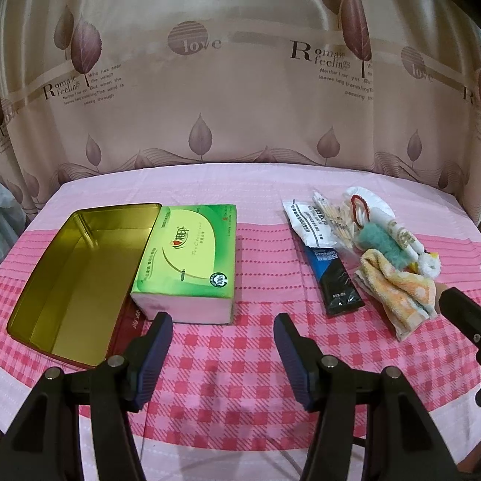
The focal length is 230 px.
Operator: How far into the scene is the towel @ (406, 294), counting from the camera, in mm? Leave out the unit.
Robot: 198
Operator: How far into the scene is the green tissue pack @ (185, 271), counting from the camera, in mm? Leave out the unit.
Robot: 205
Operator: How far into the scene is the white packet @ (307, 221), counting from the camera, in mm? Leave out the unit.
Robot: 295
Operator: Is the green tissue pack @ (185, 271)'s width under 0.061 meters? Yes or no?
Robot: No.
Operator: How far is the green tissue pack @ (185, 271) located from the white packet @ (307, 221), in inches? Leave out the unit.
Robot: 7.3
